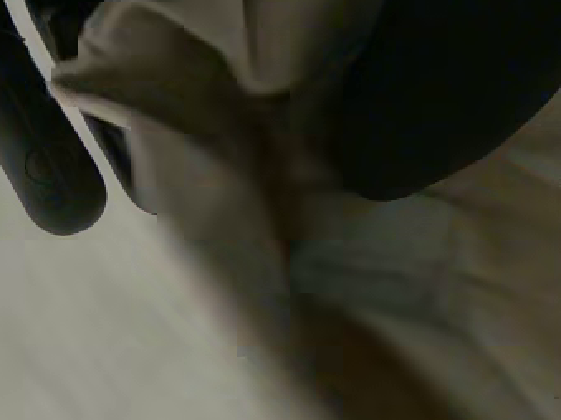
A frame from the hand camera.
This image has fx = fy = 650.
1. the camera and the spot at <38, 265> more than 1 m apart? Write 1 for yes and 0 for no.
0
